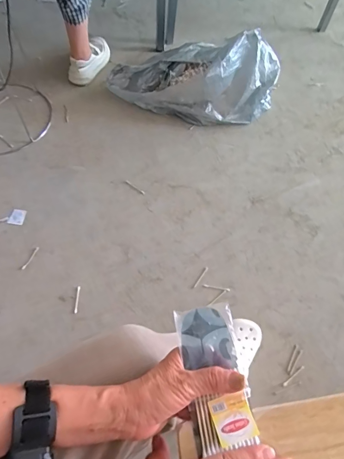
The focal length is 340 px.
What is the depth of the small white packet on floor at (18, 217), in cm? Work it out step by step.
Edge pixels: (9, 216), (24, 219)
Actual span ≈ 4.7 cm
Span in the image = √((24 − 9)² + (219 − 216)²) = 15 px
Depth = focal length × actual span ÷ span in the image = 340 × 4.7 ÷ 15 = 106.5 cm
